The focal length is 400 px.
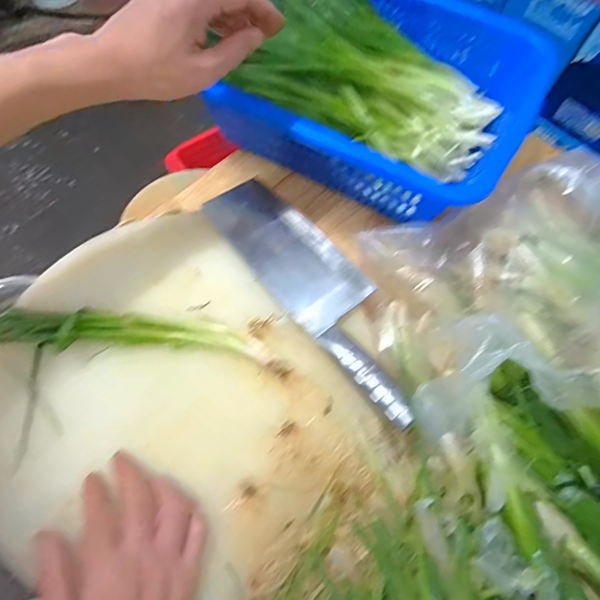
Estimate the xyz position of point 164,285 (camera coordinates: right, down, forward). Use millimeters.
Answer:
(-139, -15, 413)

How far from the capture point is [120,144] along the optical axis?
1511 mm

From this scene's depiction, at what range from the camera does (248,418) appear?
36.2cm

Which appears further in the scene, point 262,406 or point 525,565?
point 262,406

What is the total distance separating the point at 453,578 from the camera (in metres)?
0.28

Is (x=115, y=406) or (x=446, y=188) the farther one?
(x=446, y=188)

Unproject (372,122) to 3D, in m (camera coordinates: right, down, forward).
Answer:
(0.078, -0.192, 0.433)

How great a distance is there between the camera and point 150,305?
404 millimetres

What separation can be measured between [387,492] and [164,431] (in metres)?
0.20

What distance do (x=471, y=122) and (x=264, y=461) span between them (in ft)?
1.45

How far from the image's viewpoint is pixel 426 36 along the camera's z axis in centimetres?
54.8

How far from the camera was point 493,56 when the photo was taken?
20.44 inches

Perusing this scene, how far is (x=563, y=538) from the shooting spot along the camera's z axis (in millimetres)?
337

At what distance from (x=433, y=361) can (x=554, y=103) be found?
1106 mm

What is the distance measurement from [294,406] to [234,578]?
136 mm

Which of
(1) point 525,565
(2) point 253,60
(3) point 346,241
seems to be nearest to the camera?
(1) point 525,565

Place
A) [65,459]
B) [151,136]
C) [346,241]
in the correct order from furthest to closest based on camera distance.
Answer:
[151,136]
[346,241]
[65,459]

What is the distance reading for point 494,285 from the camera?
0.41 m

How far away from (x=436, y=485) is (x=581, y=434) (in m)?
0.14

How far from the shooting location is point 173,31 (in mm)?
294

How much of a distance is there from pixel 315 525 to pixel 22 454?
25.2 cm

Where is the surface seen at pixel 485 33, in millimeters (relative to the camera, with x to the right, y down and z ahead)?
(239, -343, 517)

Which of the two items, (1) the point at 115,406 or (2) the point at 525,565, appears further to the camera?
(1) the point at 115,406
